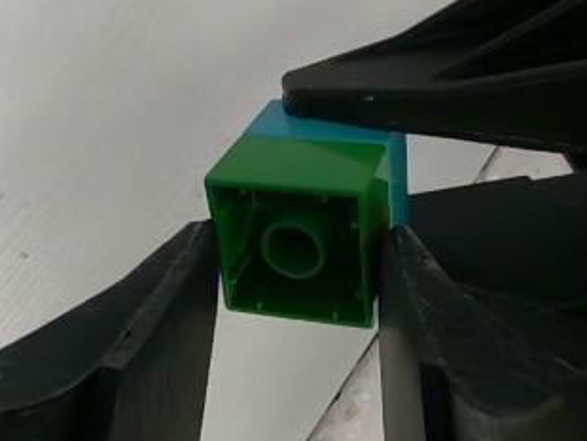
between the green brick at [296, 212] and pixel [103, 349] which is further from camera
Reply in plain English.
In terms of distance to the camera, between the green brick at [296, 212] and pixel [103, 349] the larger belongs to the green brick at [296, 212].
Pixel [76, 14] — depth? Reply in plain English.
From the viewpoint of this photo, pixel [76, 14] is 277 mm away.
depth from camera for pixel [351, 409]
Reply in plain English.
The depth of pixel [351, 409] is 424 mm.
